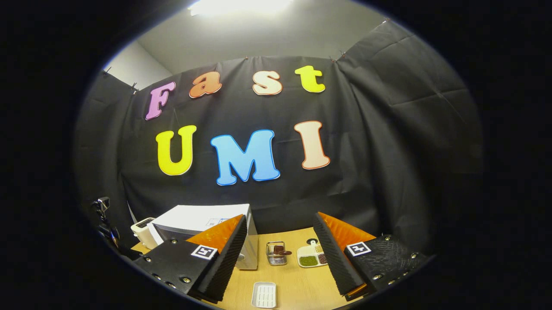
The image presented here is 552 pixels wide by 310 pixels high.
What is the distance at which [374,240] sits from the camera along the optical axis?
0.062m

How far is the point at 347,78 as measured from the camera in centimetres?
74.5

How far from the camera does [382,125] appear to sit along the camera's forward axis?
0.584m

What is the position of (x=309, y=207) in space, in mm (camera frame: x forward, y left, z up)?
(722, -186, -322)

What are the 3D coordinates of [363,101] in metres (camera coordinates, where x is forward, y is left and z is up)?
(0.676, -0.547, 0.401)

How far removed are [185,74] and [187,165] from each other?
779 mm

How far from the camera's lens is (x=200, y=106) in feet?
2.256

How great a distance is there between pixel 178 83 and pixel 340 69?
1214mm

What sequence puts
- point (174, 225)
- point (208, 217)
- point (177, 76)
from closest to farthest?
1. point (174, 225)
2. point (208, 217)
3. point (177, 76)

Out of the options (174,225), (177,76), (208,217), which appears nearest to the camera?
(174,225)

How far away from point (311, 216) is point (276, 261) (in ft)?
1.268

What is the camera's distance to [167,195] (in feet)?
2.047

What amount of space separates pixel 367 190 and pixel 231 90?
1081mm

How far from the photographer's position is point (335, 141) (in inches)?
30.63

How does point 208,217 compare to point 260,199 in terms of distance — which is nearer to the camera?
point 208,217

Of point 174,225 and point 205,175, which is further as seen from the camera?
point 205,175

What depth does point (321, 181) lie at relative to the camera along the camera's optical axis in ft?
2.478

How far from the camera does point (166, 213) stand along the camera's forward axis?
0.425 metres

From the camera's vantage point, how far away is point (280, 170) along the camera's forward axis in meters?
0.746

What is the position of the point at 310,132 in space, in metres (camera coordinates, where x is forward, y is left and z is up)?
(0.769, -0.194, 0.164)

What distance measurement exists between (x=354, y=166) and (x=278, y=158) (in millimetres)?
461

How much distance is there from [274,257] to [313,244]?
0.196m

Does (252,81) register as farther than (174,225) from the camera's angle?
Yes
